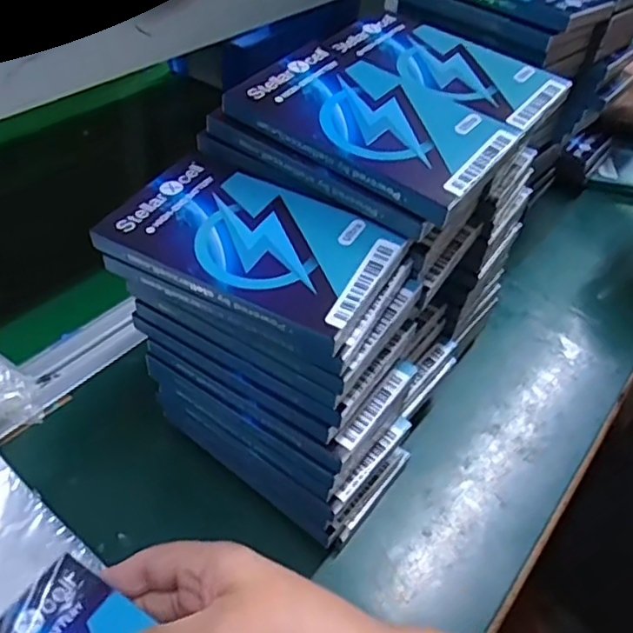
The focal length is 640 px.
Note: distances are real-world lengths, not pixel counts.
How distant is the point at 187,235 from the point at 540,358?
12.72 inches

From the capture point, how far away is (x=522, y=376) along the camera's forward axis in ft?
1.600

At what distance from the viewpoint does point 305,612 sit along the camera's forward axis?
25.5 cm

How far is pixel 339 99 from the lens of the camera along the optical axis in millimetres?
325

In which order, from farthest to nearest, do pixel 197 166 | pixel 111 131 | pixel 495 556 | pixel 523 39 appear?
pixel 111 131 → pixel 523 39 → pixel 495 556 → pixel 197 166

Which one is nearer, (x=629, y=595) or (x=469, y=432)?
(x=469, y=432)

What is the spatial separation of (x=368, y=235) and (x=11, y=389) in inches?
9.58

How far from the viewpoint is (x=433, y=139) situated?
1.023 ft

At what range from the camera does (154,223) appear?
1.003 ft

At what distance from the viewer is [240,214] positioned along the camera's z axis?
312mm

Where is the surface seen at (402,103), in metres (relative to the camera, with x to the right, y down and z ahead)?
(0.044, -0.110, 0.328)

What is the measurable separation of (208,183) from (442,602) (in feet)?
0.871

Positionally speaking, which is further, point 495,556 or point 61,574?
point 495,556

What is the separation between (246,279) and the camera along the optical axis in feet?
0.931

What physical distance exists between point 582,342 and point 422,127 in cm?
29.7

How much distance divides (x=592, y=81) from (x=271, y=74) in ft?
1.051

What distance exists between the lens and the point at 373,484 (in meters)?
0.384

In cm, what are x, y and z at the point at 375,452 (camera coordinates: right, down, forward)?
(3.4, 7.8, 36.6)

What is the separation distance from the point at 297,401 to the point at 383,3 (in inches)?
14.68

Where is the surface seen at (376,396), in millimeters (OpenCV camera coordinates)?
(32, 43, 341)

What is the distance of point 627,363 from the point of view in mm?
516

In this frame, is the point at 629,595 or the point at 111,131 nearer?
the point at 629,595

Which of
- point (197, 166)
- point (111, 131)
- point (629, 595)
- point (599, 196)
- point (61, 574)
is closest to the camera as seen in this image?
point (61, 574)
